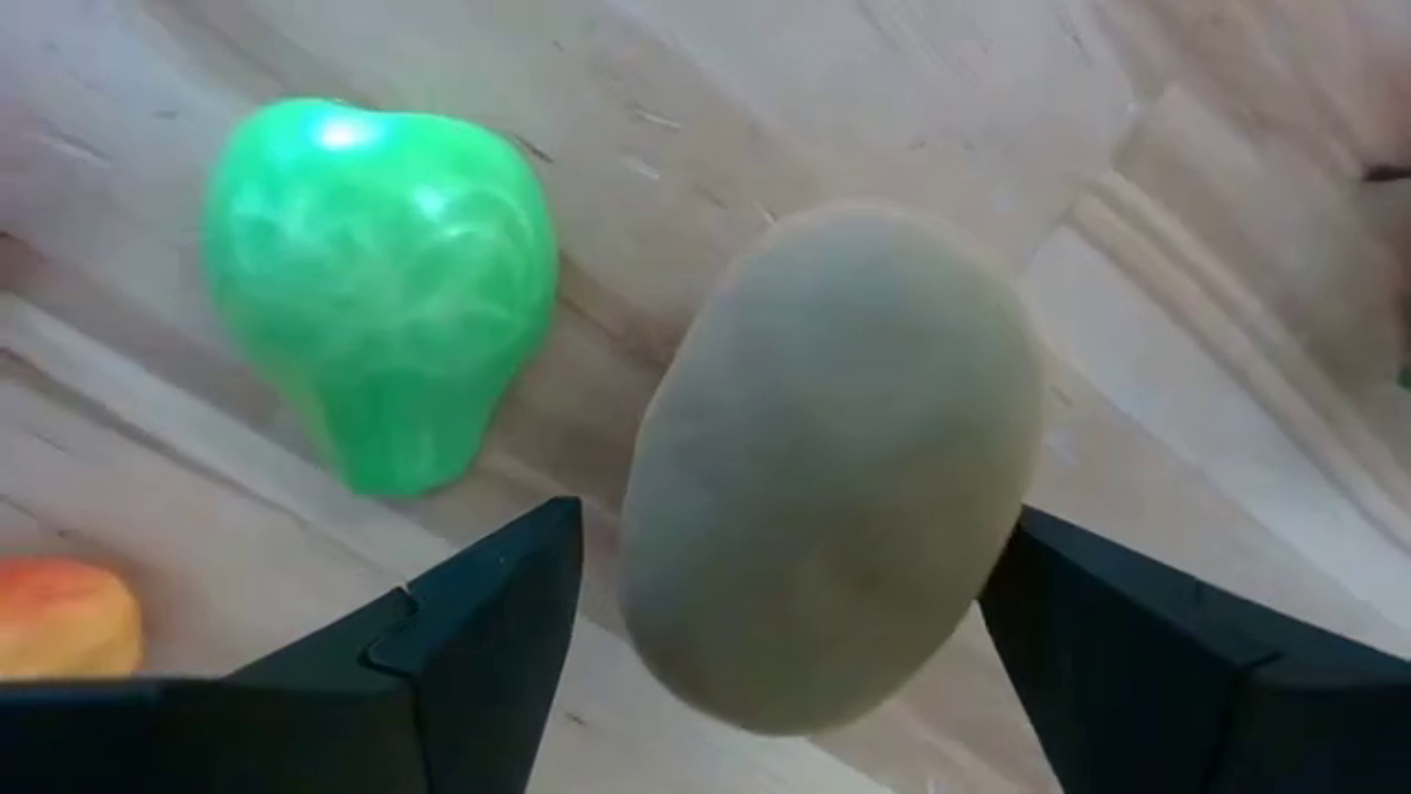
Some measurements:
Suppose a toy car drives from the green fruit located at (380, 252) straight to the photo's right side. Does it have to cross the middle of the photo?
Yes.
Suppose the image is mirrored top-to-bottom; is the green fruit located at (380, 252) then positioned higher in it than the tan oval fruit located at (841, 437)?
No.
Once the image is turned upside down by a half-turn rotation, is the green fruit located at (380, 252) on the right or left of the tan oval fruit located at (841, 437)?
Right.
